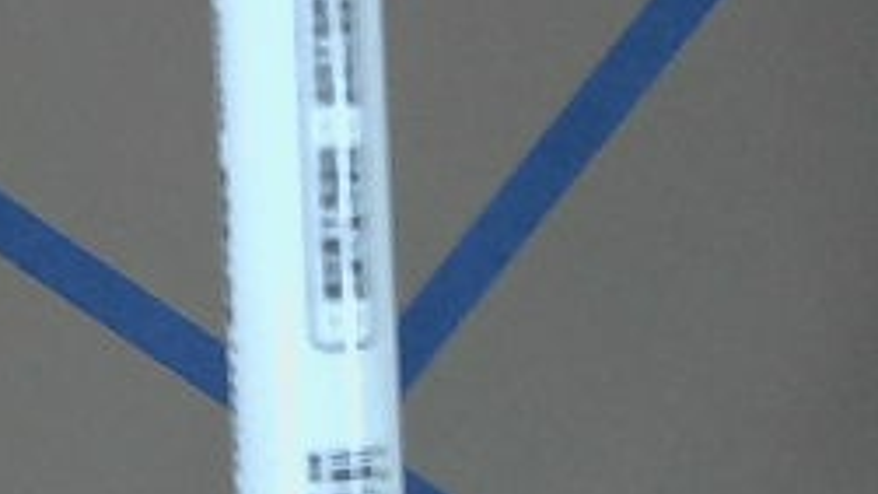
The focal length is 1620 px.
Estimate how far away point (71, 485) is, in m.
0.311
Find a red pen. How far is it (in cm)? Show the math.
Pixel: (299, 173)
Opposite edges: (225, 232), (390, 226)
Apparent span = √((390 − 225)² + (232 − 226)²) = 165 px
True span ≈ 1.4 cm
Distance = focal length × true span ÷ apparent span = 1620 × 1.4 ÷ 165 = 13.7 cm
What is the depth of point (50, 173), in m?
0.296
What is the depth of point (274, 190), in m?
0.133
